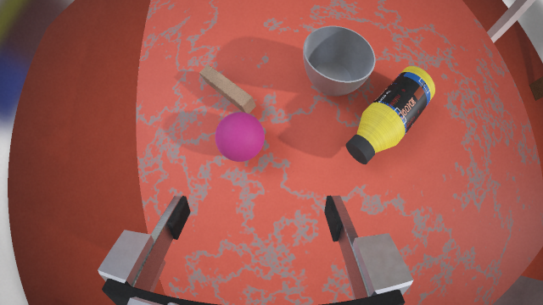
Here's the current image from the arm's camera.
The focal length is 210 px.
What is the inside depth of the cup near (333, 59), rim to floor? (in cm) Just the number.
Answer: 5.5
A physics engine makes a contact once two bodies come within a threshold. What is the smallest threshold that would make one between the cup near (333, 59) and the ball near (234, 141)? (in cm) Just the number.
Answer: 7.3
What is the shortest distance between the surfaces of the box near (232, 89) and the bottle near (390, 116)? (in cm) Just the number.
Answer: 11.2
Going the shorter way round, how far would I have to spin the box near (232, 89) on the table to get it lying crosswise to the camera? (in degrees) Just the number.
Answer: 41
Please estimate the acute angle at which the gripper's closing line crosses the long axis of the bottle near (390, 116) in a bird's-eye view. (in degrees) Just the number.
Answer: 41
